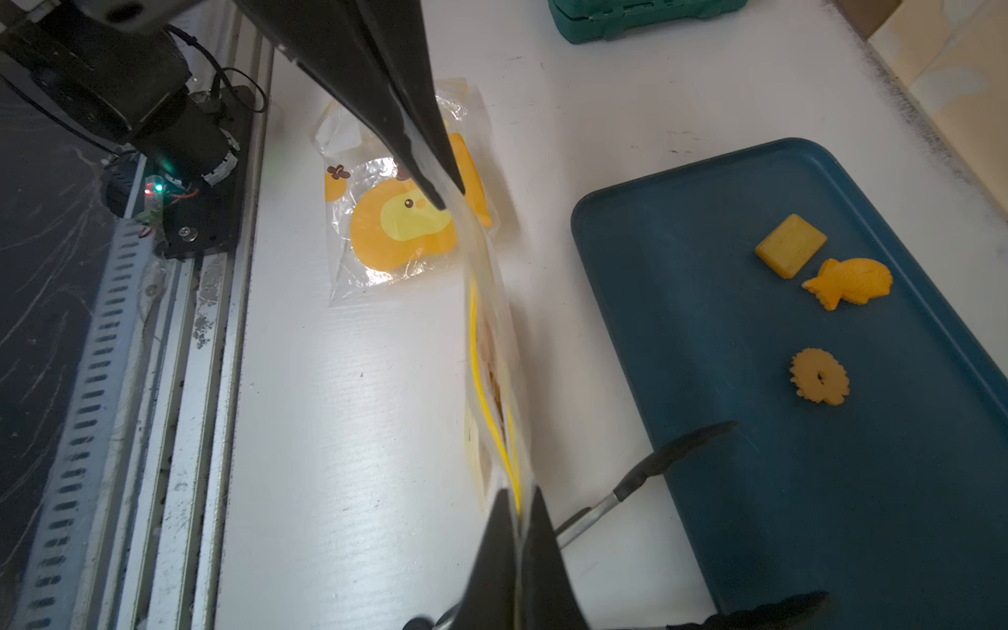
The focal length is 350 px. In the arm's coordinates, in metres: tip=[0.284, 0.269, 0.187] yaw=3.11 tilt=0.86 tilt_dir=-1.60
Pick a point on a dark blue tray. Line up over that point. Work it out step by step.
Dark blue tray: at (852, 500)
Where the gripper would land: (513, 483)
Error right in the image ≈ 0.234 m
Error up in the image ≈ -0.008 m
Image right, in the arm's axes = (cos(yaw), sin(yaw)) = (cos(3.11), sin(3.11)) = (-1.000, 0.032)
Image up, in the arm's axes = (-sin(yaw), cos(yaw)) = (-0.032, -1.000)
Move = error right × image right + error up × image up = 0.234 × (-1.000, 0.032) + (-0.008) × (-0.032, -1.000) = (-0.234, 0.015) m
New position = tip + move = (0.284, 0.269) + (-0.234, 0.015) = (0.050, 0.284) m
Length of the move = √((-0.234)² + 0.015²) = 0.234 m
Lined up before the move (within 0.02 m)? 0.234 ≥ 0.02, so no
